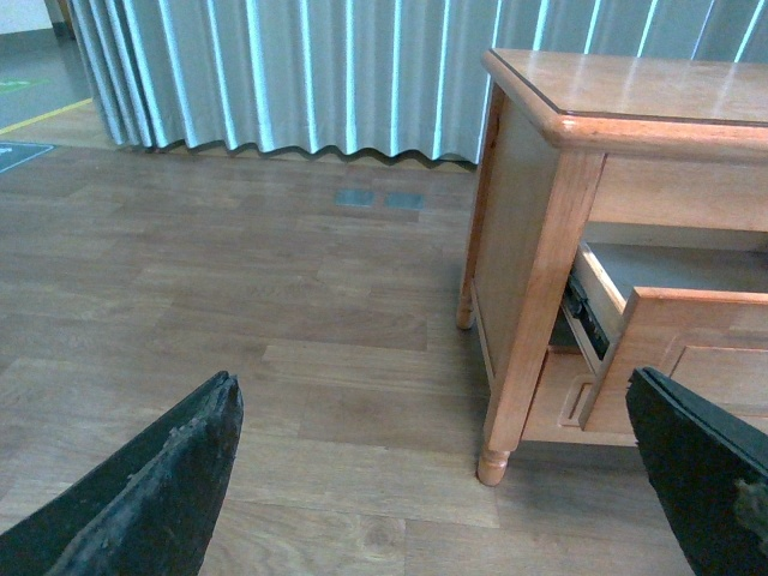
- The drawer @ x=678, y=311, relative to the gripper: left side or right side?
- right
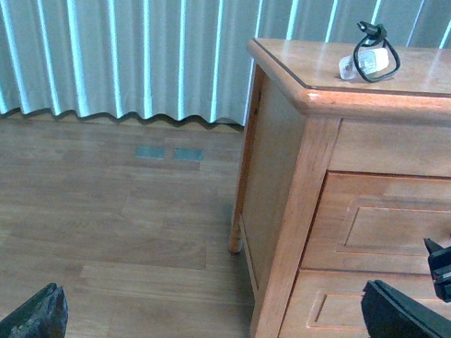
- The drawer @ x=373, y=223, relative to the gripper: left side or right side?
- right
